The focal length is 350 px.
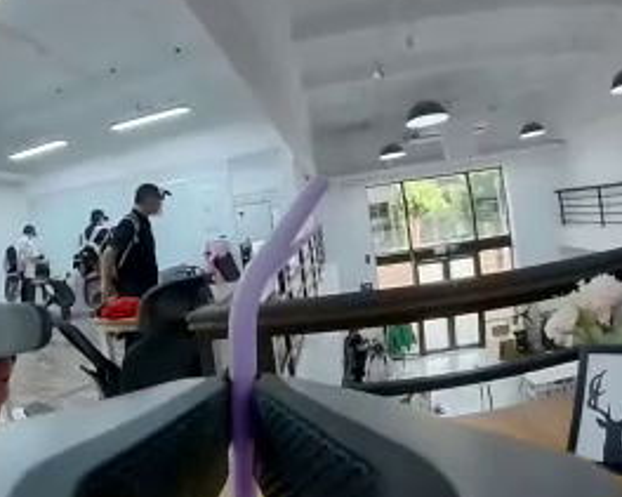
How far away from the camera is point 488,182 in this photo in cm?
785.0

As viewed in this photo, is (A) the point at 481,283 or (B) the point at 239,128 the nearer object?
(A) the point at 481,283

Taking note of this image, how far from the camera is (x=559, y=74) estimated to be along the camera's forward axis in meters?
6.07

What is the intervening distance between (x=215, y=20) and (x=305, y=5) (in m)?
3.03

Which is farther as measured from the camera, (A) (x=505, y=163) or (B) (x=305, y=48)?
(A) (x=505, y=163)

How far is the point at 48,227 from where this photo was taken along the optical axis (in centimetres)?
539.9

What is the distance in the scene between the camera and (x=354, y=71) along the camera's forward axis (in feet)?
17.82

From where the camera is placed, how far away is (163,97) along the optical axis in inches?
209.98

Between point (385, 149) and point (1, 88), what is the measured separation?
6.94m

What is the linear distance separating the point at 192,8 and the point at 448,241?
7674mm

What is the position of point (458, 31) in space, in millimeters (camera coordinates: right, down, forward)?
(2288, -3116, 4633)

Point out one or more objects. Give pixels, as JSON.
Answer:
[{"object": "thin purple-pink straw", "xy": [248, 314]}]

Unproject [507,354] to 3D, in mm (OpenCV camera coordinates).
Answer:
(4690, 2545, 8110)

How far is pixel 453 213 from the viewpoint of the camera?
7.96 metres

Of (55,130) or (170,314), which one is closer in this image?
(170,314)

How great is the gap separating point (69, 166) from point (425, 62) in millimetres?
6580

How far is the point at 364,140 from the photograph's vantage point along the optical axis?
754.7cm

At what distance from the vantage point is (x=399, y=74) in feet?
18.17
